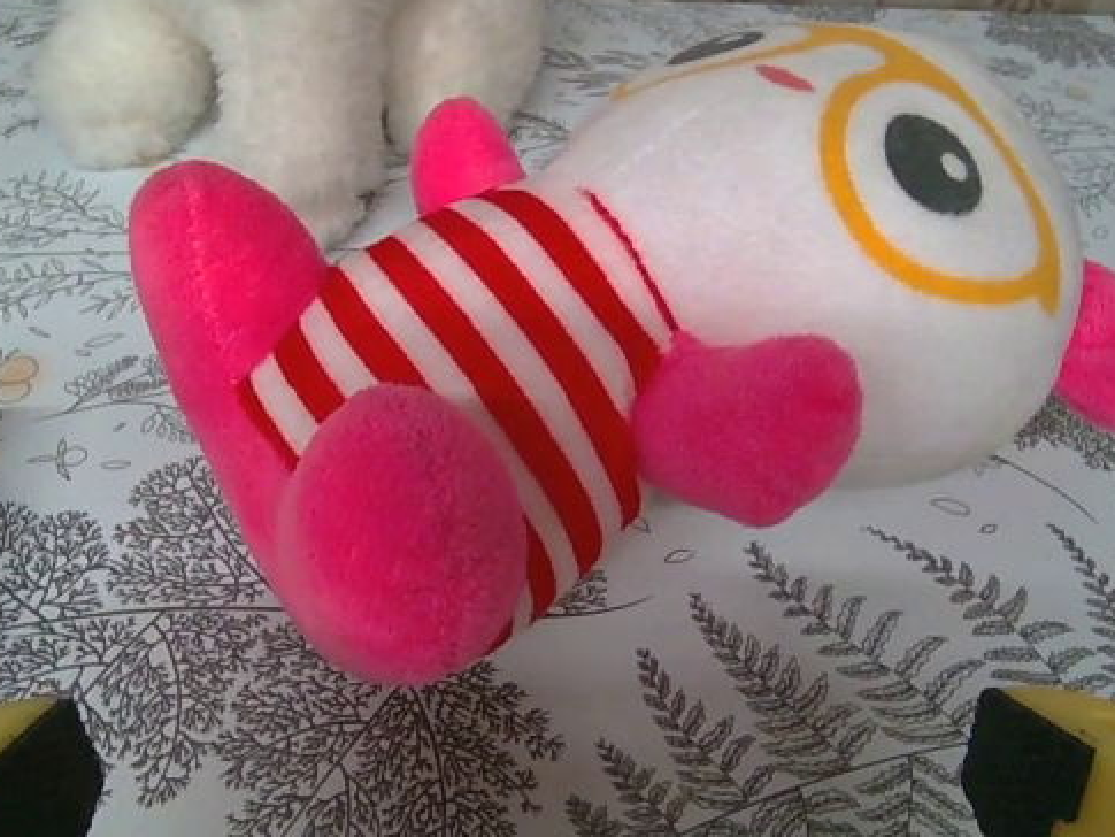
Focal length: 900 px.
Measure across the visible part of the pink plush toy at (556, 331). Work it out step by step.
Actual size ≈ 17.6 cm
Edge pixels: (208, 456), (1048, 157)
Apparent size = √((1048 - 208)² + (456 - 157)²) = 892 px
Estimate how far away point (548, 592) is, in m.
0.16
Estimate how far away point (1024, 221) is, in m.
0.17
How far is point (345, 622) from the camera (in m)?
0.12
